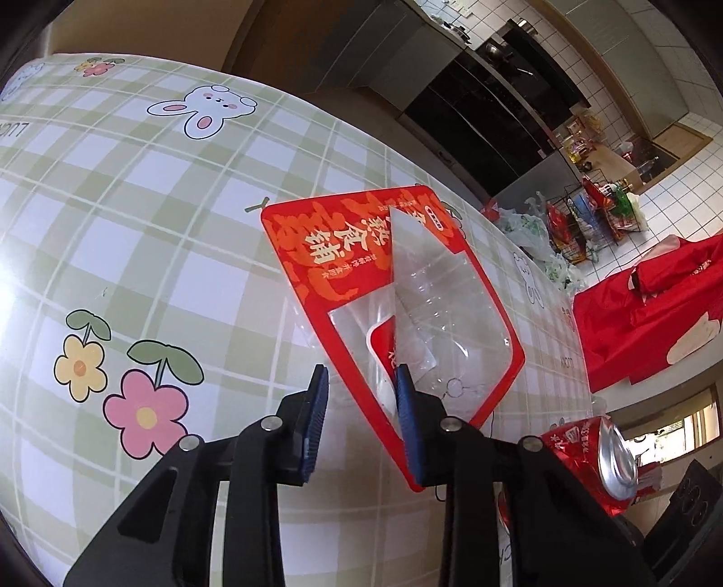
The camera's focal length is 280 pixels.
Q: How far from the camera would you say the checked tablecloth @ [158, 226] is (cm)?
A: 11.7
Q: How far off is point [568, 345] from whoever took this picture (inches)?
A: 16.3
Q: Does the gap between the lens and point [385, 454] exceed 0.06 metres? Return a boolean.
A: true
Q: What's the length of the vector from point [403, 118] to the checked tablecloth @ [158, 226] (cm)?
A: 202.8
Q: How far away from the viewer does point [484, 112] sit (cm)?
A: 139.7
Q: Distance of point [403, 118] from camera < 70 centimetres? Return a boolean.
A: false
